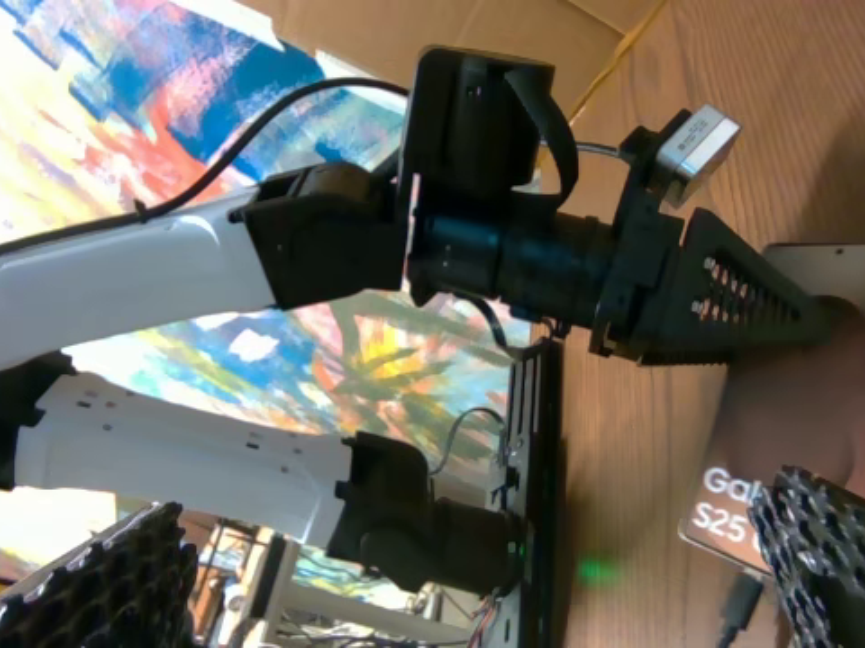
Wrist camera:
the phone forward offset from the jaw tips along the gripper's pointing direction:
16.0 cm
the phone left/right of gripper:
right
